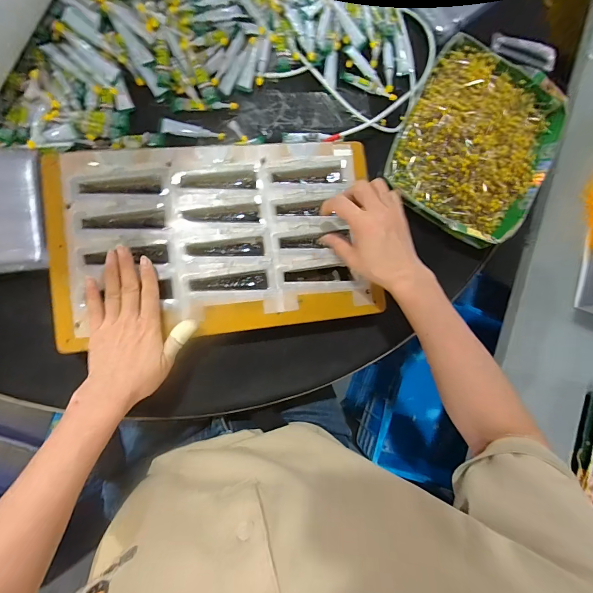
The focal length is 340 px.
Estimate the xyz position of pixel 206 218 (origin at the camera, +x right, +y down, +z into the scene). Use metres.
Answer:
(-0.112, -0.096, 0.422)

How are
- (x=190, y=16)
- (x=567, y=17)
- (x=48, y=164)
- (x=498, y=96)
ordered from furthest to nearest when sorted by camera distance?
(x=567, y=17) → (x=498, y=96) → (x=190, y=16) → (x=48, y=164)

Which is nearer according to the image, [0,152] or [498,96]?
[0,152]

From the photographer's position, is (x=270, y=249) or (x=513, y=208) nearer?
(x=270, y=249)

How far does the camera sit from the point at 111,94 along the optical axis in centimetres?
43.6

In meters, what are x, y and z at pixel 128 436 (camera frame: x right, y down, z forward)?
(-0.235, 0.196, 0.473)

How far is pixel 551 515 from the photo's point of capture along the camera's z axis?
23.2 cm

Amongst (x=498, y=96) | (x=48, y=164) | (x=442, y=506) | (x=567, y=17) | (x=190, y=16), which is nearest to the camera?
(x=442, y=506)

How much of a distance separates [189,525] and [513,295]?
53.8 cm

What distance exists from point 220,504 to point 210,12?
56.2 centimetres

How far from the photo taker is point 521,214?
0.483 meters

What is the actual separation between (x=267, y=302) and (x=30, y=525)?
0.950ft

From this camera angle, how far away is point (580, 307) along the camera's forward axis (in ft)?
1.757

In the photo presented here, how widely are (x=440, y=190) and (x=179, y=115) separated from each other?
0.379m

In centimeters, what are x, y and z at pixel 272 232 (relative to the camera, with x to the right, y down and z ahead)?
(-3.0, -7.9, 42.4)

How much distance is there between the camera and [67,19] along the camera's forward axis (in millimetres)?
419

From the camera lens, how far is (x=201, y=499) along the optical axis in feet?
0.805

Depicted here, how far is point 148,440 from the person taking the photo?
0.476m

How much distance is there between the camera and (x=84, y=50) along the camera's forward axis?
1.390 feet

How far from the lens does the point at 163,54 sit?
445 millimetres

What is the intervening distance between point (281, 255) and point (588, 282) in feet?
1.578

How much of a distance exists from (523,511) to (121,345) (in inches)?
14.53

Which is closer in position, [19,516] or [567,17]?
[19,516]
